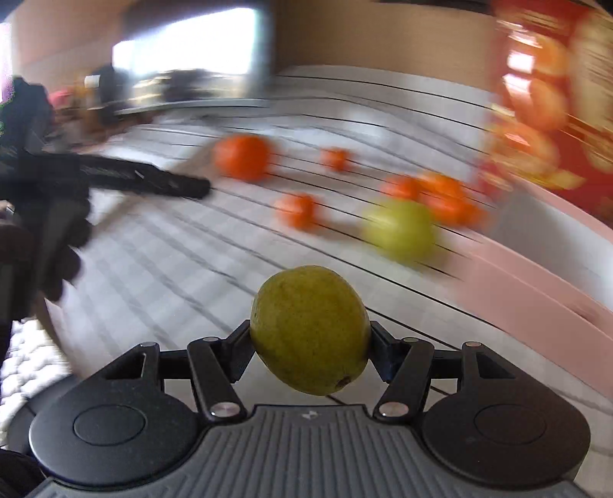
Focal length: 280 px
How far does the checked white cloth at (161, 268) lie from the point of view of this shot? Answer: Relative to the camera, the checked white cloth at (161, 268) sits at a depth of 10.2 inches.
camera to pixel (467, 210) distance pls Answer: The distance between the camera and pixel (467, 210) comes out to 11.2 inches.
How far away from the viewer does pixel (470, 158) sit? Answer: The z-distance from the camera to pixel (470, 158) is 15.4 inches.
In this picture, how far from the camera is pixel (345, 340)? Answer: The distance between the lens and pixel (345, 340) is 4.0 inches.
